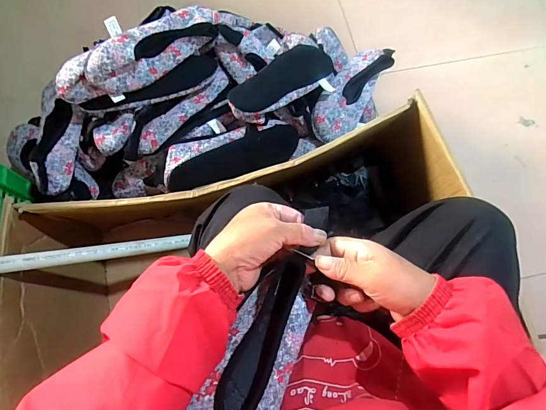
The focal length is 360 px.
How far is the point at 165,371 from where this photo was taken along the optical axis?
0.996 feet

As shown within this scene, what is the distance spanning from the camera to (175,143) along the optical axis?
644 mm

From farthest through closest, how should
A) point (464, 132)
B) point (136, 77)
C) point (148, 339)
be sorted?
point (464, 132)
point (136, 77)
point (148, 339)

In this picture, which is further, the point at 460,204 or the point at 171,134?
the point at 171,134

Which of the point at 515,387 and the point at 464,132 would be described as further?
the point at 464,132

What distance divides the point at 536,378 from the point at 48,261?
63.5 centimetres

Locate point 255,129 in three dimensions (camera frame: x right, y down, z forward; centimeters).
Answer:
(-3.1, -13.5, 63.7)

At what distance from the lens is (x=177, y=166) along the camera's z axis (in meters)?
0.600

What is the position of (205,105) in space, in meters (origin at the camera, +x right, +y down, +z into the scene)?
(-0.129, -0.190, 0.686)

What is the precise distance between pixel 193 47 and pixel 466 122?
709mm

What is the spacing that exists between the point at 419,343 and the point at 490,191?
73.3cm

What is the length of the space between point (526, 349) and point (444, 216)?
208 millimetres

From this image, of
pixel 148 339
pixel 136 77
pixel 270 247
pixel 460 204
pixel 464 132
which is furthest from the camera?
pixel 464 132

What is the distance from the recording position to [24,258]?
555 mm

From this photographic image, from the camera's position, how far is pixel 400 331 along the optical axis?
1.154 feet

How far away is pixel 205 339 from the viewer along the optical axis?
12.86 inches

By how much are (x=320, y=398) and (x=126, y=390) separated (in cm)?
18.9

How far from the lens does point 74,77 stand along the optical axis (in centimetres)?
62.1

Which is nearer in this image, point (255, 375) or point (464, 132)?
point (255, 375)

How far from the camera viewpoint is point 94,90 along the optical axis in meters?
0.631

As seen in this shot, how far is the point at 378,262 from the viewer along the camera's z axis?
1.114 ft

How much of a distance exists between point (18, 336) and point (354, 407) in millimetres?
521

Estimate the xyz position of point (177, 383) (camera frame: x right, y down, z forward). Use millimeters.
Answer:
(-82, 154, 316)
